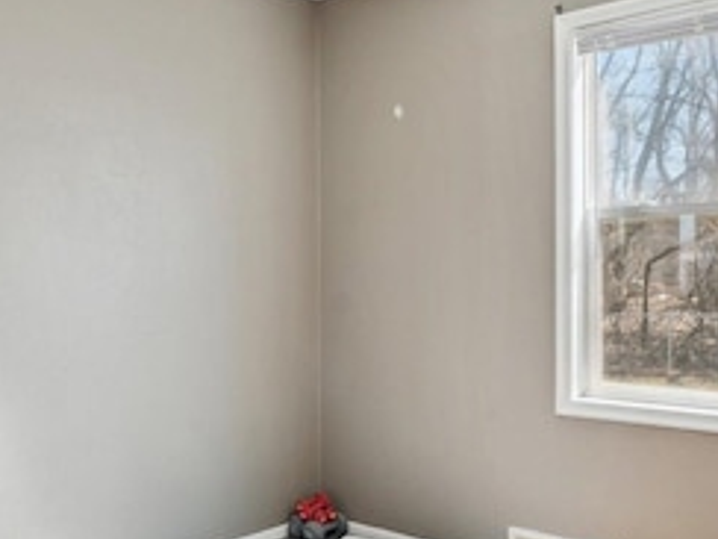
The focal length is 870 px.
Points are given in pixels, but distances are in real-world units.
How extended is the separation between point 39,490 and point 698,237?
2.40 meters

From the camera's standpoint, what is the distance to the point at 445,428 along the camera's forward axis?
11.7 ft

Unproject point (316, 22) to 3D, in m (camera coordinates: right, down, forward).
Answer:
(-0.21, -1.13, 4.07)

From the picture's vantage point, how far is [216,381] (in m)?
3.55

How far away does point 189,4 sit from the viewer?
3.48 metres

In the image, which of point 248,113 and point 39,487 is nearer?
point 39,487

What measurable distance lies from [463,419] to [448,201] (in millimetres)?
881

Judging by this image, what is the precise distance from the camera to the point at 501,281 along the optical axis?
11.3 ft

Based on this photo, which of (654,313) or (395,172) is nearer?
(654,313)

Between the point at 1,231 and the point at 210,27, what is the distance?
1261 mm

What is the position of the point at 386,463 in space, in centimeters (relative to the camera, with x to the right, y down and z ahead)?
(11, 85, 376)

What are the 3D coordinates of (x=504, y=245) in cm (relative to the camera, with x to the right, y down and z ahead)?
(55, -9, 342)

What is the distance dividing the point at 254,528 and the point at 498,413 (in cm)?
117

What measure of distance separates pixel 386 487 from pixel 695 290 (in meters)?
1.52

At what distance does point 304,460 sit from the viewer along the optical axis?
3.95m

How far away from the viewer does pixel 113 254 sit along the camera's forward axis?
3173 millimetres

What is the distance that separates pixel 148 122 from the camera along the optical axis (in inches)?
130

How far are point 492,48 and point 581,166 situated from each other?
0.59 metres

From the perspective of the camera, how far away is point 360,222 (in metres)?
3.88

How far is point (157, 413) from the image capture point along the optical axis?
3.32 m
